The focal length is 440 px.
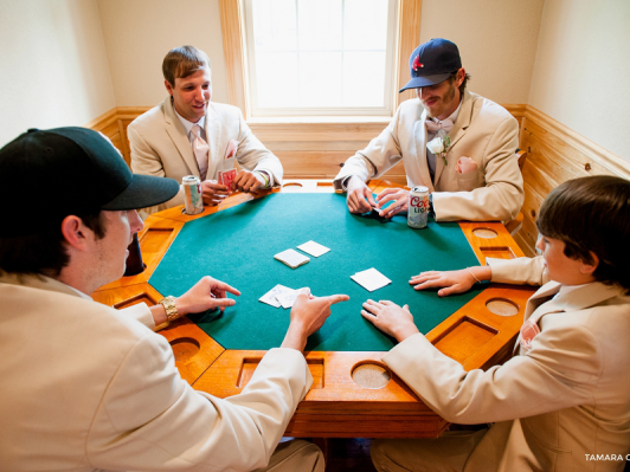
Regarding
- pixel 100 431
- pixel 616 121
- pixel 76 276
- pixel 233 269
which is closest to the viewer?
pixel 100 431

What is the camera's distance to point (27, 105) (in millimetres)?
2459

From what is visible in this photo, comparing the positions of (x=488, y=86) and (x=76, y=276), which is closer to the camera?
(x=76, y=276)

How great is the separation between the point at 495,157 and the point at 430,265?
86 centimetres

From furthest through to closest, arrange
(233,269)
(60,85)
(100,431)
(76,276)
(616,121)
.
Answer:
(60,85), (616,121), (233,269), (76,276), (100,431)

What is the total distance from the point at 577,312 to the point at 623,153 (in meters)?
1.62

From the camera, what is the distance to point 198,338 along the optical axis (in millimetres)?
1273

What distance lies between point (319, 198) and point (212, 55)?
1.90 m

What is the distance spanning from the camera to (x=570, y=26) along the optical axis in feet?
9.23

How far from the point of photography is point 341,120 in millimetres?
3668

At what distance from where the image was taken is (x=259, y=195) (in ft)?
7.65

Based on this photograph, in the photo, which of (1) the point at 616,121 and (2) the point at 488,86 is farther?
(2) the point at 488,86

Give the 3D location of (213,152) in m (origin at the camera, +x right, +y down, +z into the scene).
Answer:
(-0.59, -0.49, 2.58)

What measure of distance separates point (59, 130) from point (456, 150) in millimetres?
1848

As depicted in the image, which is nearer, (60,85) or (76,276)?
(76,276)

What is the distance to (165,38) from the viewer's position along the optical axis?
3431 millimetres

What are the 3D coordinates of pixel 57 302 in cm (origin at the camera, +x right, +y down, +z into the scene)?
(-47, 12, 81)

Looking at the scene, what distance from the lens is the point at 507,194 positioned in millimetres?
2016

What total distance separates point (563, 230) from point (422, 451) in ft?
2.48

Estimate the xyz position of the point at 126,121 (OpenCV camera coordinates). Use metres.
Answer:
(-1.57, -0.95, 3.68)

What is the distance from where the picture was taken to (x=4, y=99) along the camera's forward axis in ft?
7.40

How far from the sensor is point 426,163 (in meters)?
2.42

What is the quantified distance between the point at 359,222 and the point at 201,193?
771 millimetres
